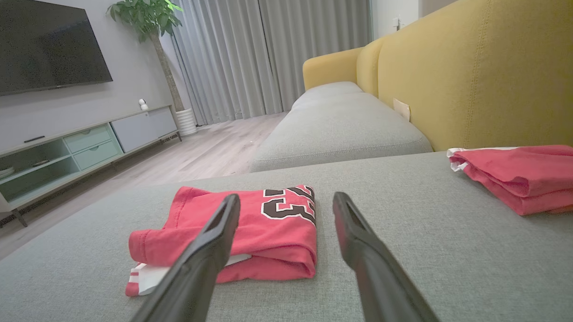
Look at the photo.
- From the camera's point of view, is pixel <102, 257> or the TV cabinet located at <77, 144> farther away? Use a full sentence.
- Measured from the camera, the farther of the TV cabinet located at <77, 144> and pixel <102, 257> is the TV cabinet located at <77, 144>.
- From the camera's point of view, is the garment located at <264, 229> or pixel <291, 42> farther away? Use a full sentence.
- Measured from the camera, the farther of pixel <291, 42> and the garment located at <264, 229> is pixel <291, 42>.
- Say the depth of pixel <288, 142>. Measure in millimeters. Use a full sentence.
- In this image, the depth of pixel <288, 142> is roughly 773 mm.
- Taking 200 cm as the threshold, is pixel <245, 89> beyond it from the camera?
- yes
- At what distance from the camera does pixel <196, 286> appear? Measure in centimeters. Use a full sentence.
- From where the picture was taken, pixel <196, 286> is about 6.2 cm away.
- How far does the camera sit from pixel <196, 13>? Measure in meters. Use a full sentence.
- From the viewpoint of this photo, pixel <196, 13> is 3.655 m away.
